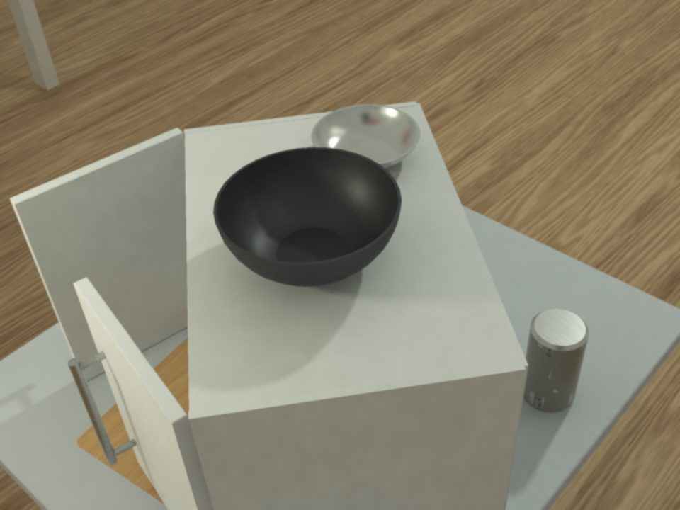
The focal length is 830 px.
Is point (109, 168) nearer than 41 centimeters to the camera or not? no
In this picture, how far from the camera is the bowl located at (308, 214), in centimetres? about 84.0 centimeters
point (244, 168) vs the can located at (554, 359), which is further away the can located at (554, 359)
